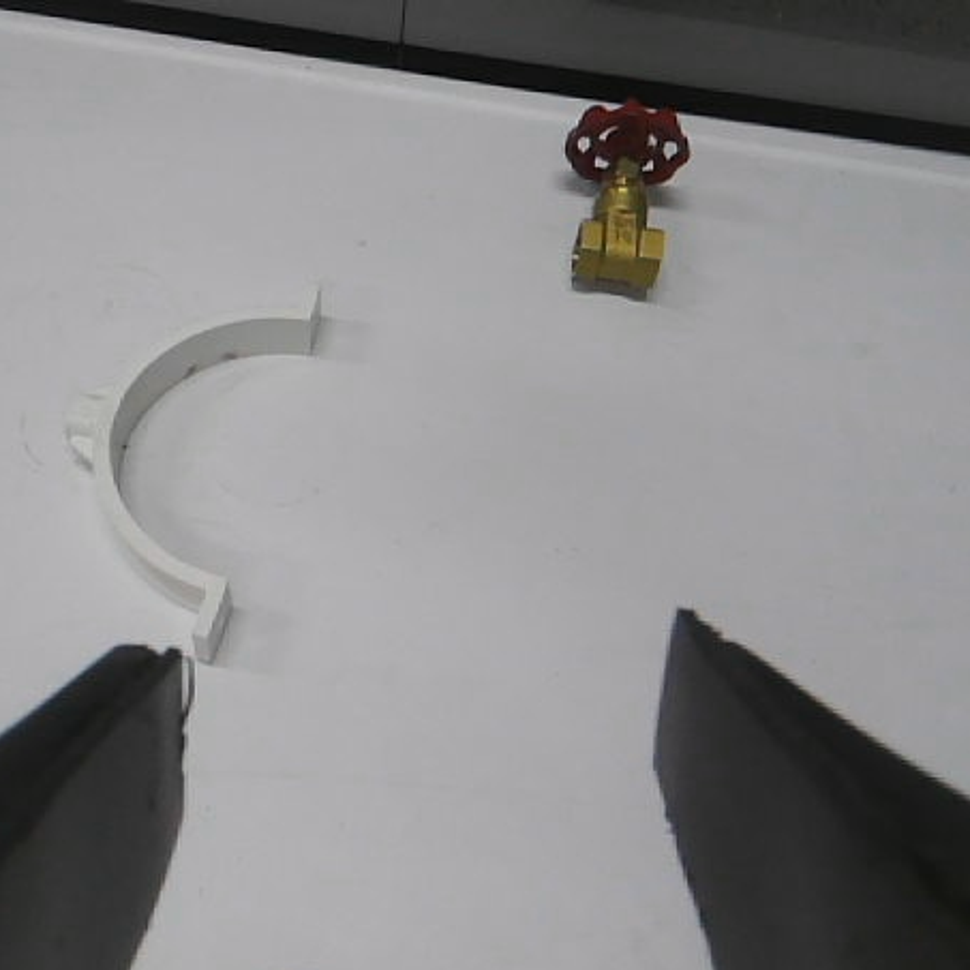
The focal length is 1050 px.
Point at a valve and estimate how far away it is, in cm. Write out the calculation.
Pixel: (628, 148)
Edge pixels: (607, 281), (634, 101)
Apparent size = √((634 − 607)² + (281 − 101)²) = 182 px
Physical size ≈ 7.4 cm
Depth = focal length × physical size ÷ apparent size = 1050 × 7.4 ÷ 182 = 42.7 cm
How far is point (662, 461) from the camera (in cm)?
39.8
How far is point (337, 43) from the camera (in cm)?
52.3
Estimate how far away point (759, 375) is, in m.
0.426
